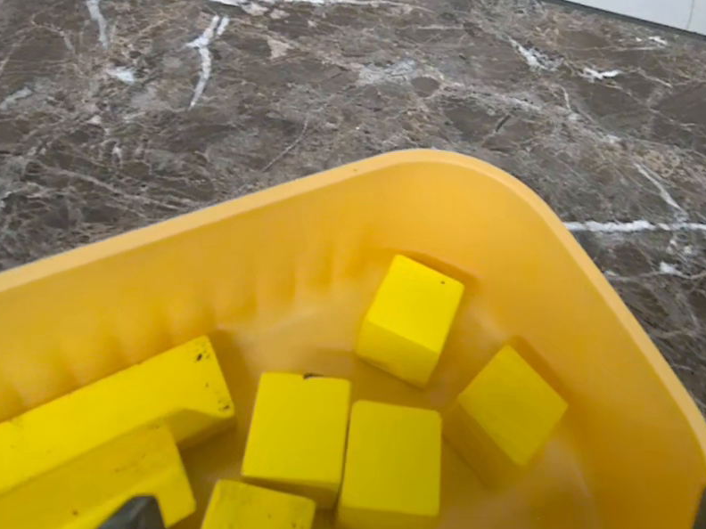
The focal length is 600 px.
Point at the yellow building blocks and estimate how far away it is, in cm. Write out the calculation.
Position in the image: (299, 437)
Opposite edges: (250, 431), (344, 446)
Size in the image = √((344 - 250)² + (446 - 431)²) = 95 px
Actual size ≈ 3.0 cm
Distance = focal length × actual size / size in the image = 600 × 3.0 / 95 = 18.9 cm
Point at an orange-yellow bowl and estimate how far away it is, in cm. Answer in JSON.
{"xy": [130, 254], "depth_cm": 18.1}
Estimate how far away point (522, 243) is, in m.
0.225
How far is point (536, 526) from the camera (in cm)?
21.2
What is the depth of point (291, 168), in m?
0.292
